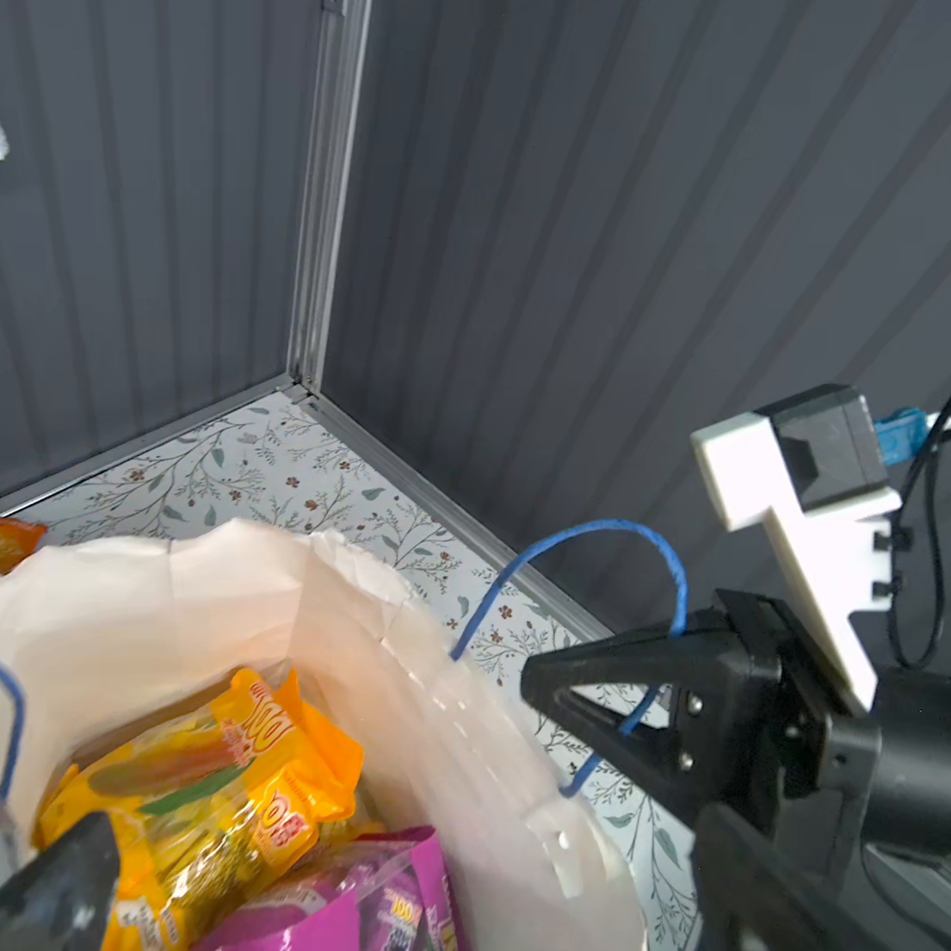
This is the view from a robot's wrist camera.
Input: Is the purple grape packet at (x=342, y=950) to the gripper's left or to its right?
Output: My answer: left.
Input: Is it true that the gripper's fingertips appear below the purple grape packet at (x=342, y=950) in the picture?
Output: No.
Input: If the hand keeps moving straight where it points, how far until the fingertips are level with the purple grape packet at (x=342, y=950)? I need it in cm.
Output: 8.9 cm more.
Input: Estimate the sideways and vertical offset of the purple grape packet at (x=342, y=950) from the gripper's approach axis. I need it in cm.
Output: It's 2.6 cm to the left and 19.3 cm down.
